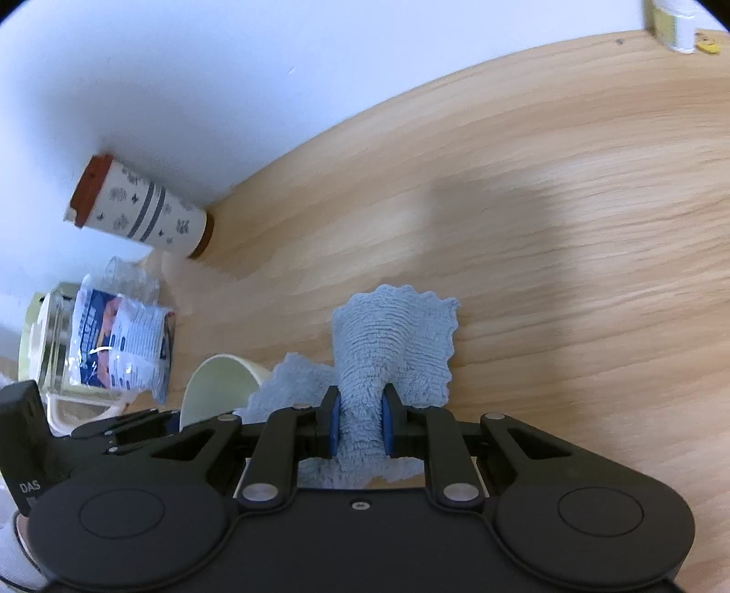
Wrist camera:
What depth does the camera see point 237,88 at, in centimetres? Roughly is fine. about 24 cm
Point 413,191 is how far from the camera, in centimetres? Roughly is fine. about 24 cm
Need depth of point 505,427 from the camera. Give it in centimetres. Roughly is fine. about 8 cm
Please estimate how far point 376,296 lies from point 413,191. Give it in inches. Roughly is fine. about 5 in
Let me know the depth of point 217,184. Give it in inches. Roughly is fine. about 15 in
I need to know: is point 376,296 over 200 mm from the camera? no
